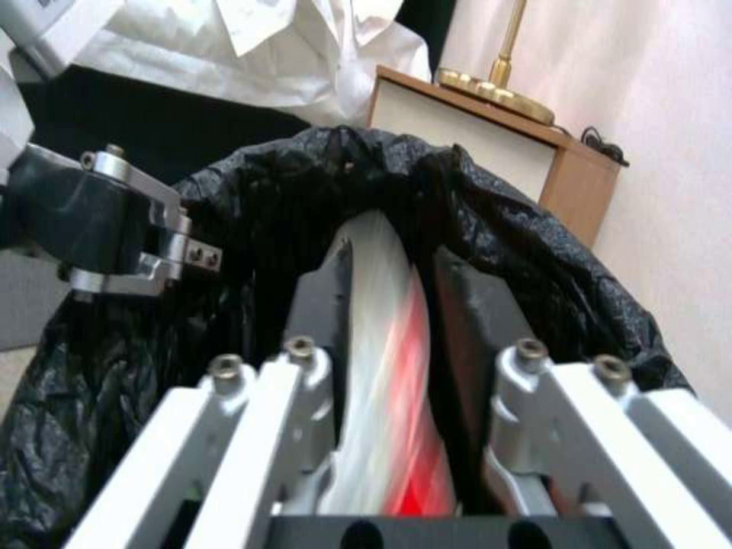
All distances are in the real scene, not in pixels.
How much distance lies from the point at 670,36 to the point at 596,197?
0.270 meters

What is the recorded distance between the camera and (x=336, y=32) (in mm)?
606

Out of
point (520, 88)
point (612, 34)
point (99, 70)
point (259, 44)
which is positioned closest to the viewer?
point (99, 70)

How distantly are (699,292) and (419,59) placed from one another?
0.716 meters

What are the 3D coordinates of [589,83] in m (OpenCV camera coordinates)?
(0.480, -0.309, 0.783)

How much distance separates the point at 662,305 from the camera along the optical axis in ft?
2.307

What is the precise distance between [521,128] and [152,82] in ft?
1.769

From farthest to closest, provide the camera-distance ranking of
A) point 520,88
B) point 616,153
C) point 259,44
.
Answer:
point 520,88, point 616,153, point 259,44

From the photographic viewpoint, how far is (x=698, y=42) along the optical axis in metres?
0.660

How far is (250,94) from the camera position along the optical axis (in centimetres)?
60.9

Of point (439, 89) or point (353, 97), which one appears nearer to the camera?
point (439, 89)

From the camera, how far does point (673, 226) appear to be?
689 mm

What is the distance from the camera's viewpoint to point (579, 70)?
31.30 inches

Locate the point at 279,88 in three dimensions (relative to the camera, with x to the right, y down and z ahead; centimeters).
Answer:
(-14.7, -23.9, 62.8)

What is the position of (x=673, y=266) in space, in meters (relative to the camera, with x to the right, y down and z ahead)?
(0.582, -0.013, 0.690)

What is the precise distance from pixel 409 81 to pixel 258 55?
0.885 ft

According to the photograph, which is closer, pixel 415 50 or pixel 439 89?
pixel 439 89

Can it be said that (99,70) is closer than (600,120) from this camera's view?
Yes

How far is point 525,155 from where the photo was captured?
54.3cm

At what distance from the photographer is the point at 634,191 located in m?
0.731

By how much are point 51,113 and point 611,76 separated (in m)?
0.978

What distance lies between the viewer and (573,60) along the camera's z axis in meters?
0.804

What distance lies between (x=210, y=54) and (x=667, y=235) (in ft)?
2.772
